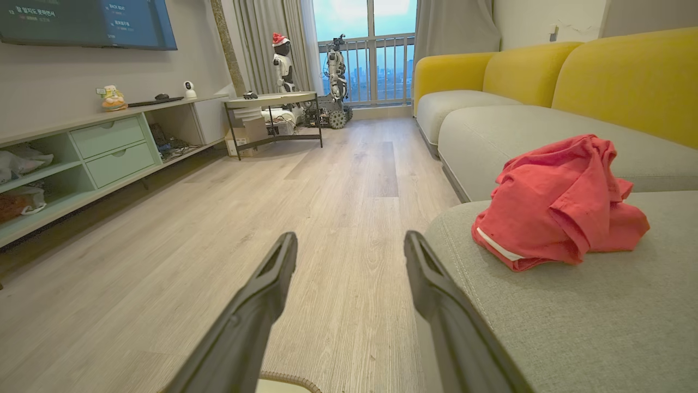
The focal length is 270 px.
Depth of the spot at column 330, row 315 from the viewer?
around 761 millimetres

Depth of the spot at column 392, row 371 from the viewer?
around 604 millimetres

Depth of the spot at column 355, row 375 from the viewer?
around 604 millimetres

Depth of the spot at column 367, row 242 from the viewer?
around 1065 millimetres

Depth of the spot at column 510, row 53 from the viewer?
around 2022 millimetres

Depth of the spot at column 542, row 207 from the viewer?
around 313 millimetres

